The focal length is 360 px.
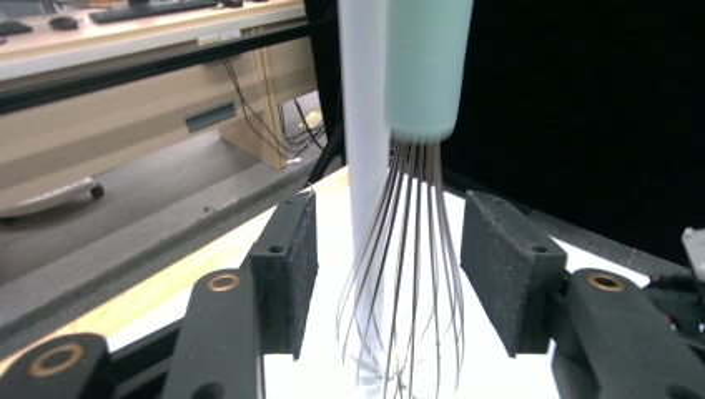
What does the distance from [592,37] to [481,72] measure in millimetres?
260

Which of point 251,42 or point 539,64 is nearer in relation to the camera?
point 539,64

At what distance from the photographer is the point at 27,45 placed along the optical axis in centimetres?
106.1

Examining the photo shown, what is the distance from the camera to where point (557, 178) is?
0.984 m

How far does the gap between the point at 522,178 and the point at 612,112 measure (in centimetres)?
28.7

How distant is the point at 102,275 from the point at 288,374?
1370 millimetres

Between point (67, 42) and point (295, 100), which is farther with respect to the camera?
point (295, 100)

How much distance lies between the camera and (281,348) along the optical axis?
0.079 m

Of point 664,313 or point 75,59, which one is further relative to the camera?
point 75,59

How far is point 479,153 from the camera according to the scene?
109.5 centimetres

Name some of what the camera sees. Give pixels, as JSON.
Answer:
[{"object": "whisk", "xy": [421, 67]}]

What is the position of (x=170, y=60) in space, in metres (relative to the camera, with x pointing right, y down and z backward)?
(-0.519, -0.397, -1.021)

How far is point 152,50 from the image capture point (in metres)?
1.249

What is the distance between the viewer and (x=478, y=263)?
0.095 meters

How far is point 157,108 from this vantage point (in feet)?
4.507

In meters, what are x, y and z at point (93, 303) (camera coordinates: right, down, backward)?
(-0.916, 0.367, -1.266)

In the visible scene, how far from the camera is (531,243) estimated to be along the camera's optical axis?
0.249ft

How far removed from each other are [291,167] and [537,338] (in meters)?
1.929
